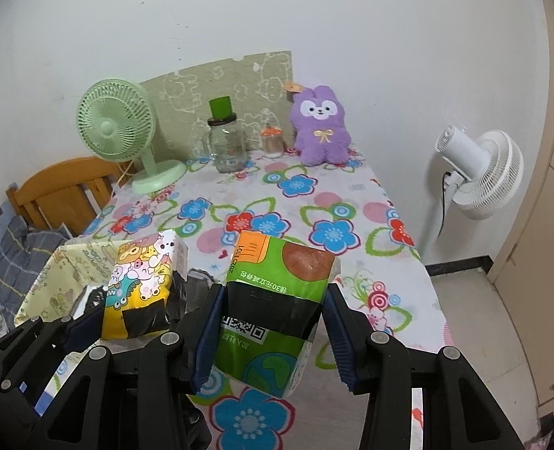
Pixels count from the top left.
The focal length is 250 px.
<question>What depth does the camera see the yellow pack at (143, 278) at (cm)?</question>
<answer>12.9 centimeters</answer>
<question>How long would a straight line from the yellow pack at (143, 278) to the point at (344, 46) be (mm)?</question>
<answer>686 millimeters</answer>
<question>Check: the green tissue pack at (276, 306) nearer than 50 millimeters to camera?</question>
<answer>no</answer>
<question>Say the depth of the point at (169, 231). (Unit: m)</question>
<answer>0.153 meters</answer>
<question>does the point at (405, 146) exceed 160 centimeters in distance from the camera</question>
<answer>no</answer>
